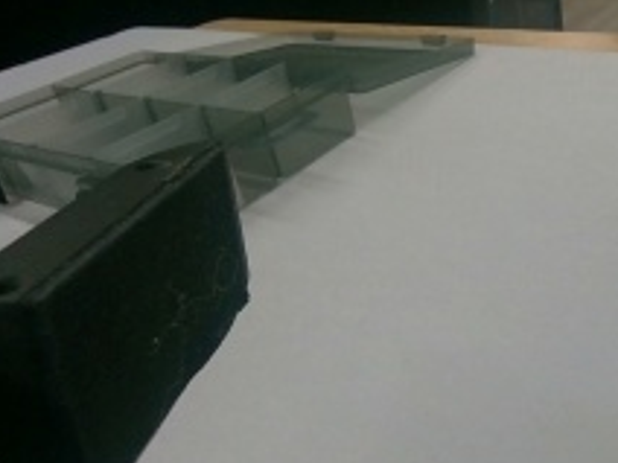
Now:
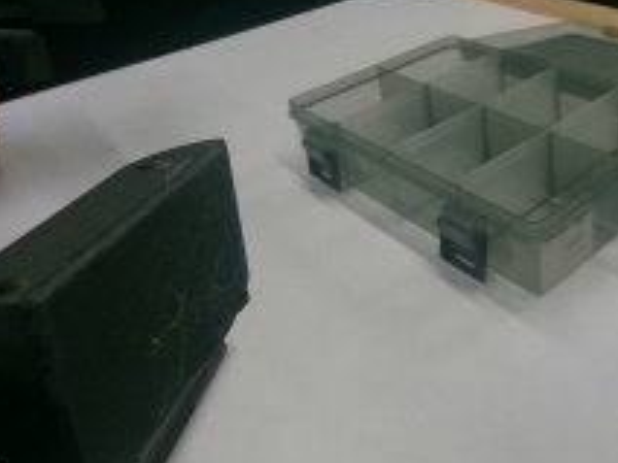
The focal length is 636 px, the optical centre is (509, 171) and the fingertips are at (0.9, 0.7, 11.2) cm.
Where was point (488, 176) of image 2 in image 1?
[131, 148]
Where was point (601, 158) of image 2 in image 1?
[247, 118]
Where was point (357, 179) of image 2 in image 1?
[25, 189]
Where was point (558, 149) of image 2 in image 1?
[213, 122]
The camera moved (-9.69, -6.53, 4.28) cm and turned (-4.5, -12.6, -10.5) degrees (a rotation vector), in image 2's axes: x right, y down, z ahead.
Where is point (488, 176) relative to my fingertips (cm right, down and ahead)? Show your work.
Match in image 1: (131, 148)
Lens distortion: small
Without the rotation = (131, 148) rotated by (4.5, 12.6, 10.5) degrees = (311, 52)
Parallax in x = 311 - 488 = -177 px
Pixels from centre = 311 - 509 = -198 px
Depth = (focal length * move right - pixels from centre * move ahead) / parallax = (636 * (-9.69) - (-198) * 4.28) / (-177) = (-6162.84 - (-847.44)) / (-177) = -5315.4 / (-177) = 30.0 cm
Right of the camera = (x - centre x) * depth / focal length = (488 - 509) * 30.0 / 636 = -1.0 cm
Down from the camera = (y - centre y) * depth / focal length = (176 - 171) * 30.0 / 636 = 0.2 cm
From the fingertips = (right, down, depth) - fingertips = (-1.0, 0.2, 30.0) - (0.9, 0.7, 11.2) = (-1.9, -0.5, 18.8) cm
Would closing now pinch that exact spot? no
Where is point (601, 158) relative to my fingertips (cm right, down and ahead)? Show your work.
Match in image 1: (247, 118)
Lens distortion: small
Without the rotation = (247, 118) rotated by (4.5, 12.6, 10.5) degrees = (414, 40)
Parallax in x = 414 - 601 = -187 px
Pixels from centre = 414 - 509 = -95 px
Depth = (focal length * move right - pixels from centre * move ahead) / parallax = (636 * (-9.69) - (-95) * 4.28) / (-187) = (-6162.84 - (-406.6)) / (-187) = -5756.24 / (-187) = 30.8 cm
Right of the camera = (x - centre x) * depth / focal length = (601 - 509) * 30.8 / 636 = 4.5 cm
Down from the camera = (y - centre y) * depth / focal length = (158 - 171) * 30.8 / 636 = -0.6 cm
From the fingertips = (right, down, depth) - fingertips = (4.5, -0.6, 30.8) - (0.9, 0.7, 11.2) = (3.6, -1.3, 19.6) cm
Would closing now pinch that exact spot? no
